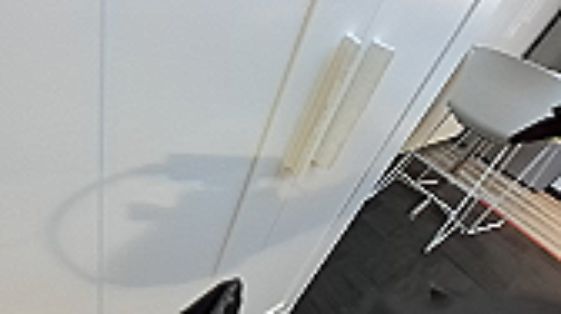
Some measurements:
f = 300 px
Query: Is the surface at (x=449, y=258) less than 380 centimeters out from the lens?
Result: yes
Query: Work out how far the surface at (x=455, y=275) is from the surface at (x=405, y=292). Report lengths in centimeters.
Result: I'd say 42.9 centimeters.
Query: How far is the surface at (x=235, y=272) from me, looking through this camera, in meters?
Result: Close to 0.630 meters.
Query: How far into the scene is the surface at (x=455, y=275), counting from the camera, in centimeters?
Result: About 171.5 centimeters from the camera.
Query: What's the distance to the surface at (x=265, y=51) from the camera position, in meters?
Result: Roughly 0.311 meters.
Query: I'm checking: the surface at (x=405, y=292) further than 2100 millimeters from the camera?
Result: no
